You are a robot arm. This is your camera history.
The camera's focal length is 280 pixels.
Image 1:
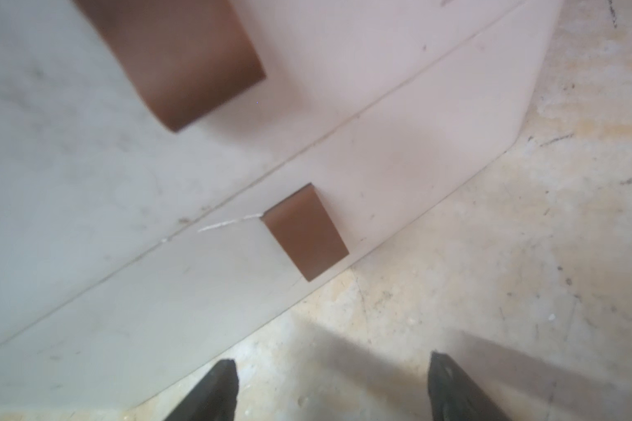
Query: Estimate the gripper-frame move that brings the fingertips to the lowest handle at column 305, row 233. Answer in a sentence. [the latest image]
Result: Using the gripper's own axes, the move from the fingertips to the lowest handle at column 305, row 233 is 1 centimeter left, 4 centimeters up and 2 centimeters forward.
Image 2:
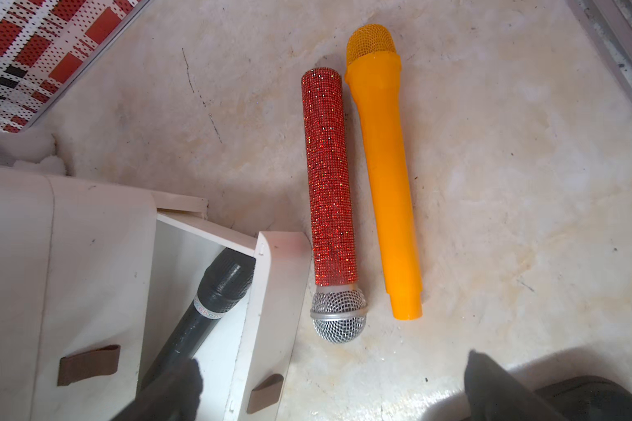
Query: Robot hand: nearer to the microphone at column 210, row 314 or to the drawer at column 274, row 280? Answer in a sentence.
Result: If you compare the microphone at column 210, row 314 and the drawer at column 274, row 280, the one nearest the gripper jaws is the drawer.
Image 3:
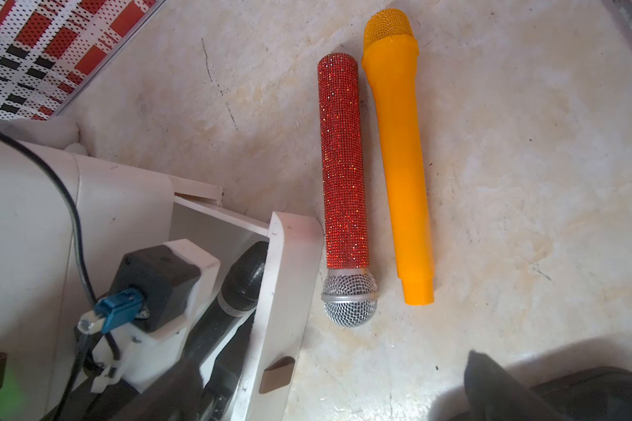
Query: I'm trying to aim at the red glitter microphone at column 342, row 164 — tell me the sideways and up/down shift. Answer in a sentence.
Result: To point right at the red glitter microphone at column 342, row 164, I need to shift 1 centimeter right and 2 centimeters up.
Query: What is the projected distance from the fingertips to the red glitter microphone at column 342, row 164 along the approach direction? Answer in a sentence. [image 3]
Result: The gripper's remaining advance to be level with the red glitter microphone at column 342, row 164 is 19 centimeters.
